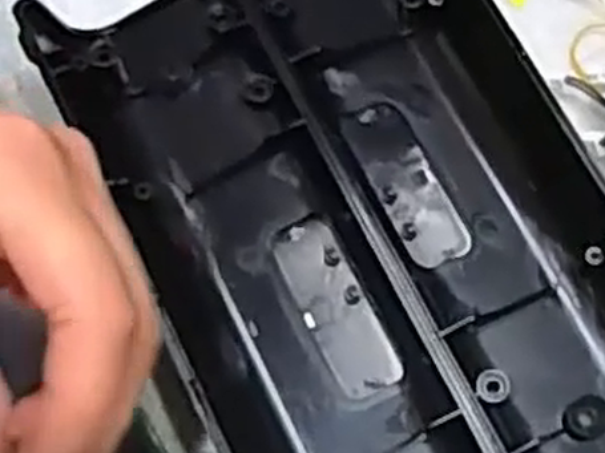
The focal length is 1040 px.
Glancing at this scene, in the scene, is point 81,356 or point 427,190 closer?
point 81,356

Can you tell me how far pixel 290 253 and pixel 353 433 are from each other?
6.1 cm

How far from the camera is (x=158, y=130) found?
35.8 cm

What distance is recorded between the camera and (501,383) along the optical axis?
0.308 meters

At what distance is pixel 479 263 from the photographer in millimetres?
330

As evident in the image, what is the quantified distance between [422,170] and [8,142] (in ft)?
0.480

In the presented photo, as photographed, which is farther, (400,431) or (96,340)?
(400,431)

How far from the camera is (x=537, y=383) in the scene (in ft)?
1.027

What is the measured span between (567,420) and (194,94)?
6.34 inches

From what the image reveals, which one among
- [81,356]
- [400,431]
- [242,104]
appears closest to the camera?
[81,356]

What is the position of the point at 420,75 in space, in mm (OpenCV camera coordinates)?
(41, -52, 359)

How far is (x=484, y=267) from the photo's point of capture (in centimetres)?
33.0

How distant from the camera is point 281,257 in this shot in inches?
13.37

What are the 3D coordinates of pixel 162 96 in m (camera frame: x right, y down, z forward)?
(-0.045, -0.043, 0.359)

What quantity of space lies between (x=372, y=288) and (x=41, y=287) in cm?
12.2

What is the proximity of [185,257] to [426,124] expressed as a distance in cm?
9.1

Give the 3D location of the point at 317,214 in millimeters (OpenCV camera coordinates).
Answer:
(5, -4, 339)

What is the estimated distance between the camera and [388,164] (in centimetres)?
34.8

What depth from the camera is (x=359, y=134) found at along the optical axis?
0.354 meters

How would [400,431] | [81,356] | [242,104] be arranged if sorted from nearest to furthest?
[81,356] → [400,431] → [242,104]

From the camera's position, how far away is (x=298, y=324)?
332 millimetres

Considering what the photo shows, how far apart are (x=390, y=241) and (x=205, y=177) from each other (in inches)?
2.54
